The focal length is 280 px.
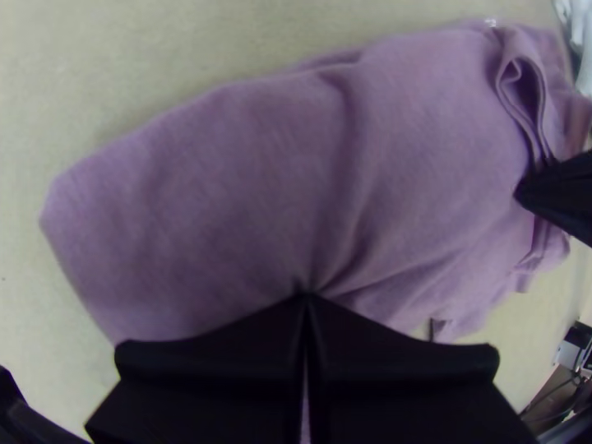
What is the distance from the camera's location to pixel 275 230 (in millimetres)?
86

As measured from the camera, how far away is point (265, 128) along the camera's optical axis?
7.9 centimetres

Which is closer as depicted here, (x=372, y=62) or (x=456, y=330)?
(x=372, y=62)

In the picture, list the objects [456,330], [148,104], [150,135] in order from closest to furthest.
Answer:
[150,135], [148,104], [456,330]

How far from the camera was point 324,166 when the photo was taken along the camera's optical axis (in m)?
0.09

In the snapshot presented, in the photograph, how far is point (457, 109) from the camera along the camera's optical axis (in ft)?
0.30

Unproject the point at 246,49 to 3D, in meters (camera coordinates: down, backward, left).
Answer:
(-0.067, -0.095, 0.020)

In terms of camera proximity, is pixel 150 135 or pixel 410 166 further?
pixel 410 166

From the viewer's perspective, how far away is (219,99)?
2.90 inches

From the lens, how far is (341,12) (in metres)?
0.10

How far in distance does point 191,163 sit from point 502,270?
0.17m

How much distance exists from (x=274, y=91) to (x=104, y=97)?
6.8cm

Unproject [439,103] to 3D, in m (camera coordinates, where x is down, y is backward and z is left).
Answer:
(-0.045, -0.089, -0.053)

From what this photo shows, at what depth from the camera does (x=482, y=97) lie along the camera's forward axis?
0.10m

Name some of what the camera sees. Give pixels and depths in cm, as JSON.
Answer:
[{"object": "t-shirt", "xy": [218, 189], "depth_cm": 7.8}]

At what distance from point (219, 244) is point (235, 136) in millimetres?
32

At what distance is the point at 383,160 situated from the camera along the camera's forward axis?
88 mm

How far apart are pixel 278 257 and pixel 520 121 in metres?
0.13
